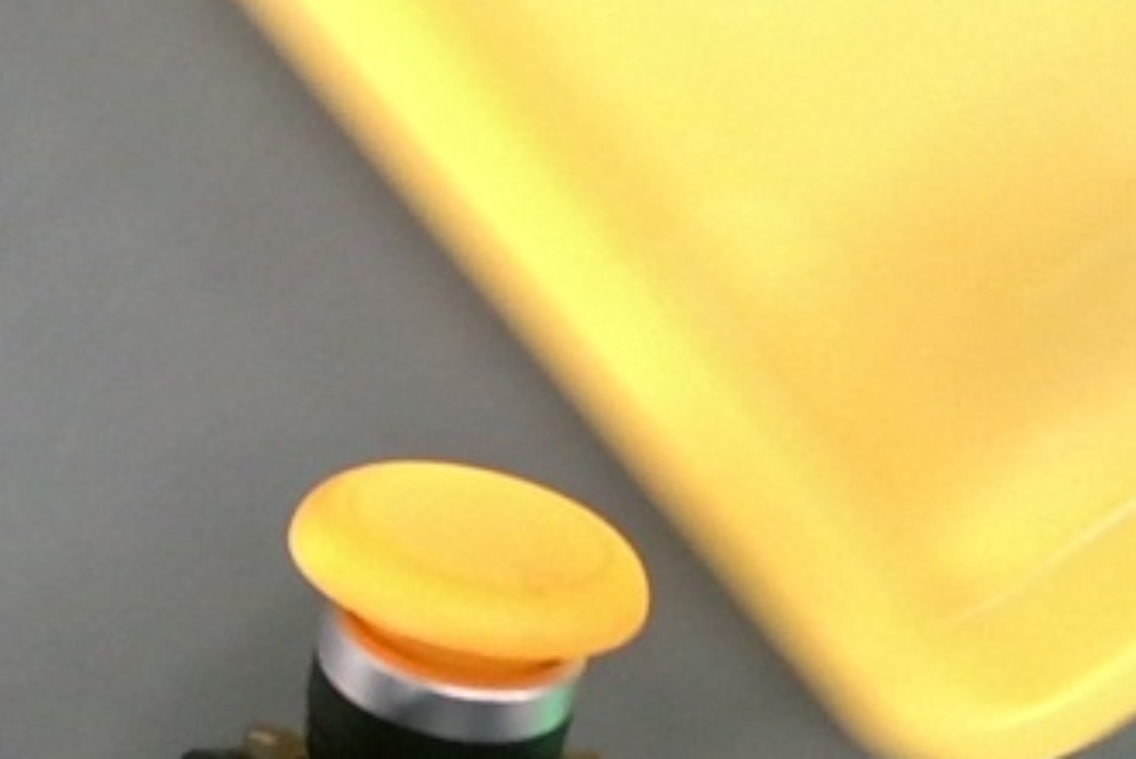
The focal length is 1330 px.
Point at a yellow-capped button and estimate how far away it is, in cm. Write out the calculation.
Location: (451, 561)
Edge pixels: (291, 540), (647, 593)
Apparent span = √((647 - 291)² + (593 - 540)²) = 360 px
True span ≈ 3.8 cm
Depth = focal length · true span / apparent span = 1330 · 3.8 / 360 = 14.0 cm
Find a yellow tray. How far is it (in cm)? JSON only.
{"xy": [931, 5], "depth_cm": 27.3}
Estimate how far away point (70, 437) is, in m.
0.302
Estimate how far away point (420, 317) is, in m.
0.295
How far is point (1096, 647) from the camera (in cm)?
29.1
